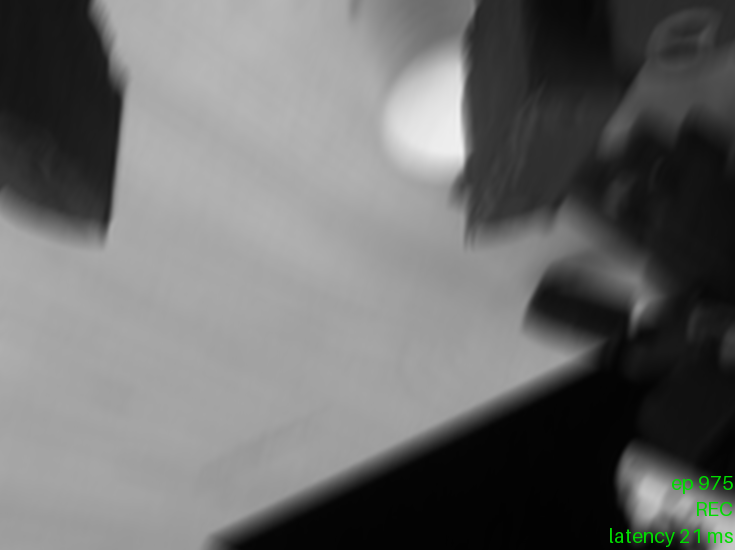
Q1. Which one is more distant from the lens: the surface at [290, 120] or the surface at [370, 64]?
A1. the surface at [290, 120]

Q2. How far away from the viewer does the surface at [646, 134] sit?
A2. 200 mm

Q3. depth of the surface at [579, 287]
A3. 321 mm

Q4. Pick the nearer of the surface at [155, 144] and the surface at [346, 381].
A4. the surface at [155, 144]

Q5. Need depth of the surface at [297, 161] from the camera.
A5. 251 mm

